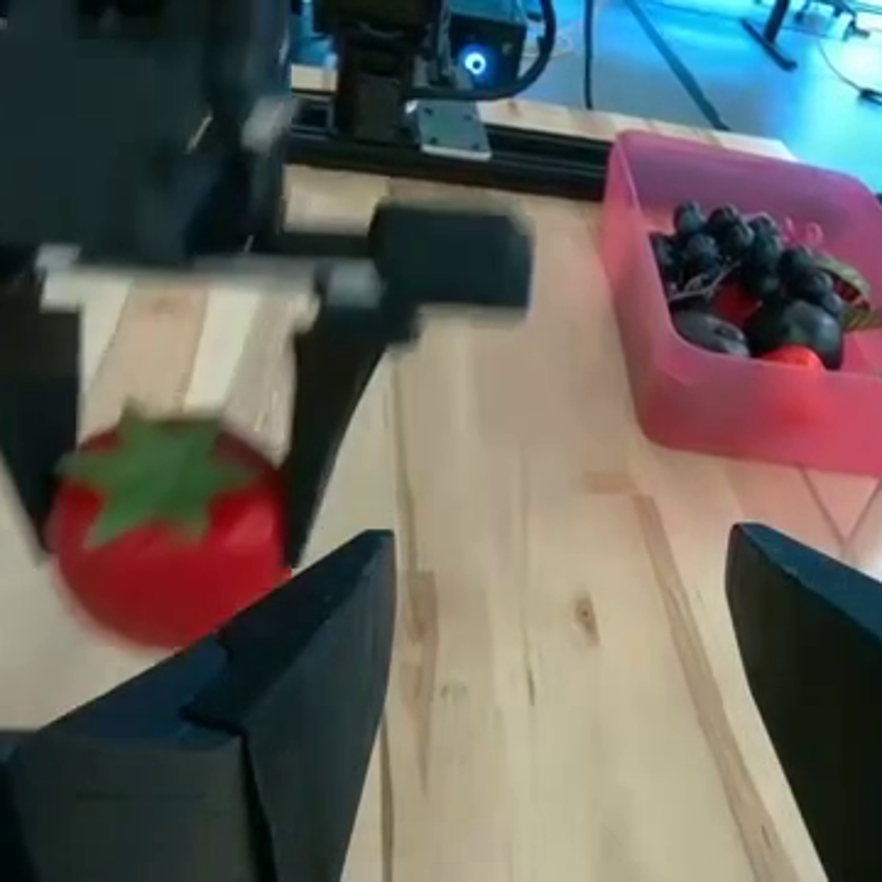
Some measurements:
please estimate depth for the tomato at 170,530
Give it in millimeters. Roughly 196 mm
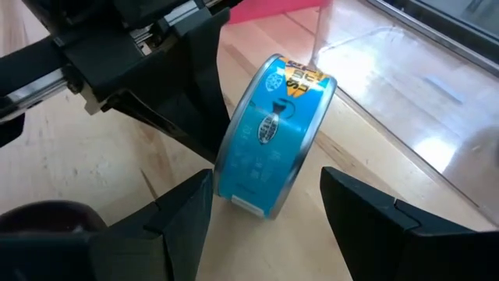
please estimate depth for the blue tuna can at 273,153
Give it in millimeters. Roughly 103 mm
